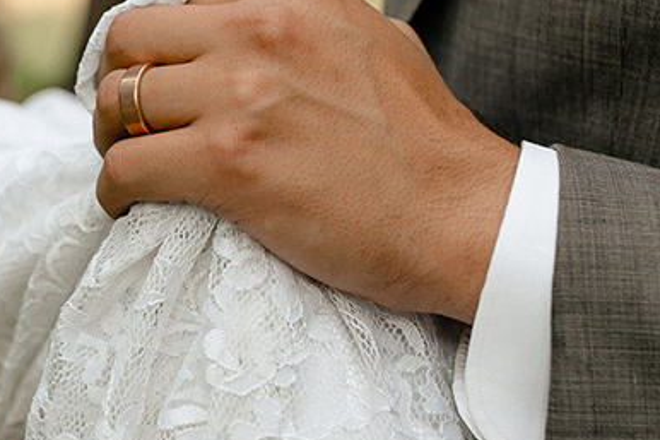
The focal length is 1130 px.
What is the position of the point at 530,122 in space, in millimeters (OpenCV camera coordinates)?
(175, -88, 1040)

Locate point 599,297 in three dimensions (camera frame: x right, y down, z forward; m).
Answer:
(0.18, 0.05, 0.84)

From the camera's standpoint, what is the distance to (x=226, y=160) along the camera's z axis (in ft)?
2.65

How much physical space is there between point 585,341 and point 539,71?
0.90ft

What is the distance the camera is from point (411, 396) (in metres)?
0.86

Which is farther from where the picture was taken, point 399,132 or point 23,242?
point 23,242

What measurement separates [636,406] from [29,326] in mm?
494

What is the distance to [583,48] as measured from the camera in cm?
98

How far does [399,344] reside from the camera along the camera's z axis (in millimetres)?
877

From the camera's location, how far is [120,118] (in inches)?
33.8

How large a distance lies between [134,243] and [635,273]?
14.1 inches

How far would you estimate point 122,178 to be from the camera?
2.78 ft

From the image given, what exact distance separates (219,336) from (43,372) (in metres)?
0.19

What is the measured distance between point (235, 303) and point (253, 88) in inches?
6.1

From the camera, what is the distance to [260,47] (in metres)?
0.82

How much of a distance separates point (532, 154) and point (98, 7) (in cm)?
502

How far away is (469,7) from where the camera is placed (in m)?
1.07

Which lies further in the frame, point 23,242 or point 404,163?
point 23,242

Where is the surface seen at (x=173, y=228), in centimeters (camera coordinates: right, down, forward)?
(-12, 1, 85)

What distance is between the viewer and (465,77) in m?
1.09
